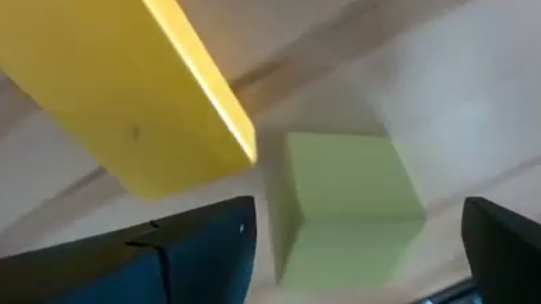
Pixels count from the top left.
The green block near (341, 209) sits 18mm from the gripper's fingertips.
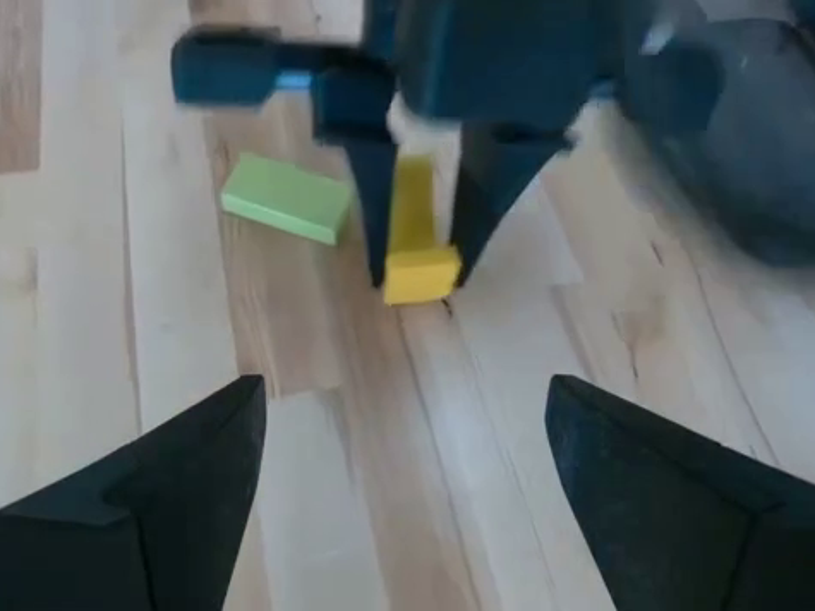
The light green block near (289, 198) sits 185mm from the gripper's fingertips.
